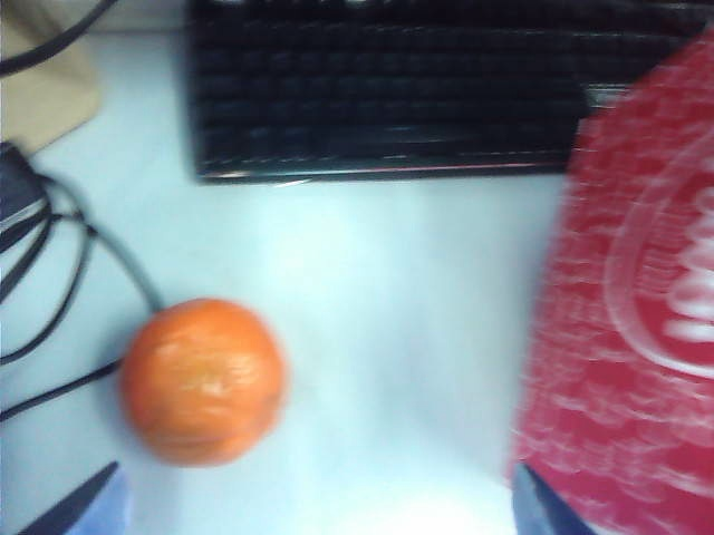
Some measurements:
depth from camera for the surface at (260,258)
Round it. Reply in plain English. Looks like 32 cm.
Find the distance between the surface at (557,308) and the surface at (324,118). Round it. Reply in plain English. Roughly 19 cm.
For this image, is the surface at (668,149) less than 60 cm away from the camera? Yes or no? yes
Compare the surface at (418,223) with the surface at (19,422): which one is closer to the camera? Reply in plain English. Going with the surface at (19,422).
Depth reading at the surface at (557,308)? Round it. Reply in plain English. That's 31 cm.
The surface at (668,149) from the surface at (260,258), distance? Round it. Reply in plain English. About 24 cm, straight-line.
I'd like the distance from the camera to the surface at (604,192). Round it. Reply in plain English. That's 31 cm.
what depth is the surface at (324,118) at
Round it. Reply in plain English. I'd say 34 cm.
